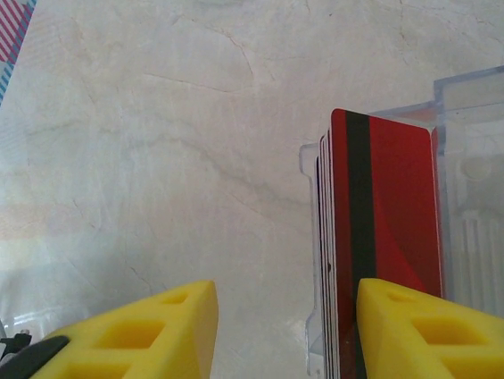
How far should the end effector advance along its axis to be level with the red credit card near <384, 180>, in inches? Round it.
approximately 1 inch
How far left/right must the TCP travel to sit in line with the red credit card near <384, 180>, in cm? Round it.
3 centimetres right
